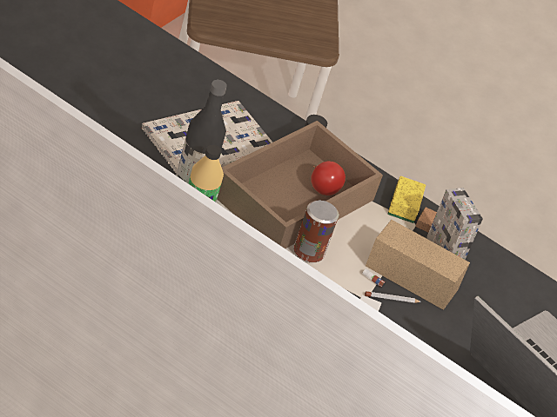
In camera coordinates, the can at pixel (316, 231) has a depth of 3.39 m.
Out of pixel (82, 235) and the sponge at pixel (406, 199), closest to the camera is pixel (82, 235).
The distance from the camera to pixel (474, 343) is 3.32 m.
The estimated depth of the box at pixel (417, 264) from the camera is 3.41 m.
Along the camera's viewing axis, pixel (191, 162) is 3.41 m out.
The image puts pixel (22, 254) at a depth of 3.23 m.
